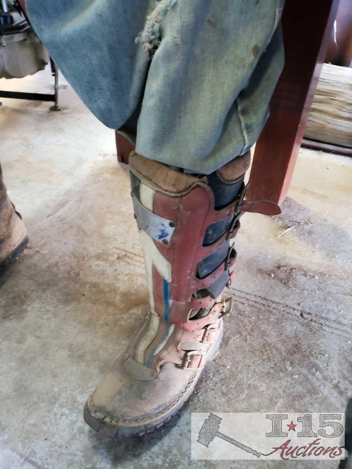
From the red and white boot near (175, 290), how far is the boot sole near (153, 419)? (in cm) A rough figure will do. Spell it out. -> Eighteen centimetres.
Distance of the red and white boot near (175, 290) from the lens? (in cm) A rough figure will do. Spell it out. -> Sixty-six centimetres.
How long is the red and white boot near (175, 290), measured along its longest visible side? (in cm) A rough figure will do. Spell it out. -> Forty centimetres.
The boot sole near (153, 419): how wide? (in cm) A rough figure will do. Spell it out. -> Ten centimetres.
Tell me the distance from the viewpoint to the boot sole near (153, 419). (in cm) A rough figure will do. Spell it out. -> Sixty-eight centimetres.
